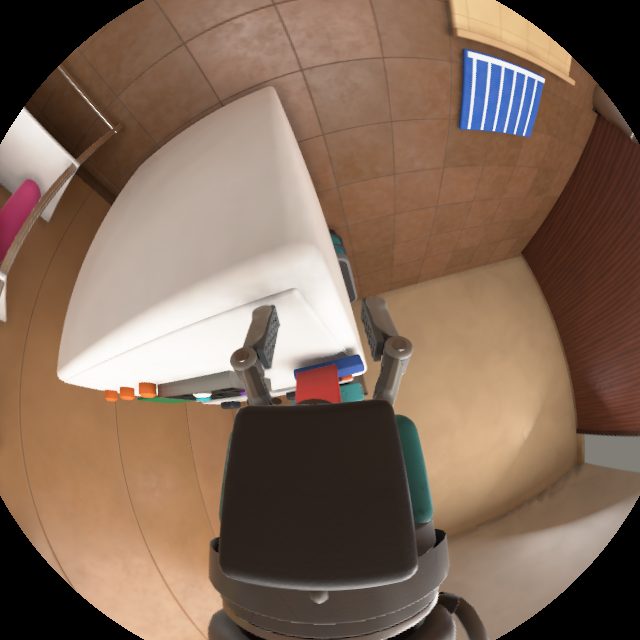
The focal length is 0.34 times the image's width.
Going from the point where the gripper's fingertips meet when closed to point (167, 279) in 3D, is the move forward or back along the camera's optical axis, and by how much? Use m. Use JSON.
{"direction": "forward", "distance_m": 0.022}

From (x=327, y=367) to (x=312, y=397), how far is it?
0.049m

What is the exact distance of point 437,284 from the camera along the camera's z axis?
2012 mm

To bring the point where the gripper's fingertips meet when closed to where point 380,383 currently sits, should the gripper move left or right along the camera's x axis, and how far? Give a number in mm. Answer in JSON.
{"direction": "right", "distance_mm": 23}

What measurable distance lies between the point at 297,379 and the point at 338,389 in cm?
6.3

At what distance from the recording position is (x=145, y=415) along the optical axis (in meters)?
0.613

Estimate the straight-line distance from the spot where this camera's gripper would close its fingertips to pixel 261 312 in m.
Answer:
0.032

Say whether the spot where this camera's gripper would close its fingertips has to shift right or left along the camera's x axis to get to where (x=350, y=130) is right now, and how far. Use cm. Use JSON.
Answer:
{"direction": "right", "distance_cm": 12.4}

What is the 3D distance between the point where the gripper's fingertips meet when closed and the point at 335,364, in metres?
0.191

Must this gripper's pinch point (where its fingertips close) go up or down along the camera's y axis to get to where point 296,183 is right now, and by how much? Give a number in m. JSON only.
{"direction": "up", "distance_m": 0.107}

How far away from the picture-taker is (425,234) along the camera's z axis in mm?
1367

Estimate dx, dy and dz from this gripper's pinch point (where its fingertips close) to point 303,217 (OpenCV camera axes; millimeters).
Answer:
(-11, -67, 12)

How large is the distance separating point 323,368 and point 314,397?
0.152 feet

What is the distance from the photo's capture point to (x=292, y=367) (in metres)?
0.343

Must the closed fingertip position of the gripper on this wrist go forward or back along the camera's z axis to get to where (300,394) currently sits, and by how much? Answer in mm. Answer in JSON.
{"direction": "forward", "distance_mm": 157}

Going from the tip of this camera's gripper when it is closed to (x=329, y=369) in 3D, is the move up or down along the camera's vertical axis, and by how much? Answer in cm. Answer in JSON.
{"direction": "down", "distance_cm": 6.8}

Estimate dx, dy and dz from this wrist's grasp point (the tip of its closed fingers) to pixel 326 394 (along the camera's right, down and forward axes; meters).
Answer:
(0.008, 0.094, 0.145)

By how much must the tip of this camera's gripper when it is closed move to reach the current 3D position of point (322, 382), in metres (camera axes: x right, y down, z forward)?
(0.004, 0.082, 0.162)

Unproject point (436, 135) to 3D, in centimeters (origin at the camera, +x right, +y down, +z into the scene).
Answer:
(54.0, -85.5, 66.1)

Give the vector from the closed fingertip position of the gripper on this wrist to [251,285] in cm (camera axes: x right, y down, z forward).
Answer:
(-4.1, -2.1, 0.6)
